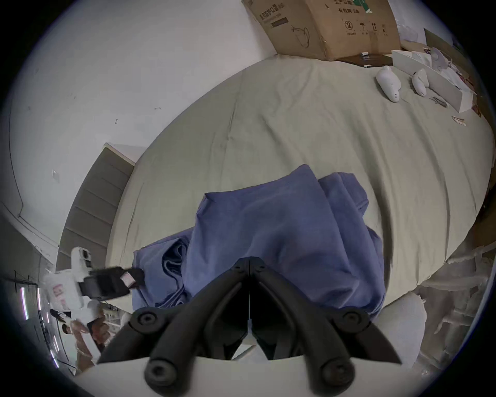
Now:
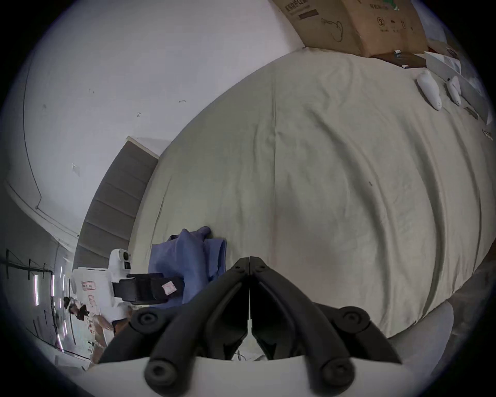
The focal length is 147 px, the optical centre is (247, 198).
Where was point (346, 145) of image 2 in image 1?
[286, 144]
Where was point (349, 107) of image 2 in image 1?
[296, 109]
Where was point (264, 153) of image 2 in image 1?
[217, 158]
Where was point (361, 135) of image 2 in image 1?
[302, 133]
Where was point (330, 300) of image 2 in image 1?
hidden
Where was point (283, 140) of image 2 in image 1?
[233, 144]
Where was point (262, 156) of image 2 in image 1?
[214, 160]
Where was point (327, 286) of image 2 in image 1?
hidden
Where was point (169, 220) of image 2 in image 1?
[140, 226]
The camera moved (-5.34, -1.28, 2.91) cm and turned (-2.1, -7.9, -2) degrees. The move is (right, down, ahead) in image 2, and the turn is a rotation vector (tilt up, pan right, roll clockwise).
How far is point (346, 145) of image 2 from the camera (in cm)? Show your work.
Match in image 1: (286, 144)
Lens distortion: too large to triangulate
Depth ≈ 18.0 cm
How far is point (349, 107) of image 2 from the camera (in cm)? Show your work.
Match in image 1: (296, 109)
Lens distortion: too large to triangulate
Depth ≈ 20.0 cm
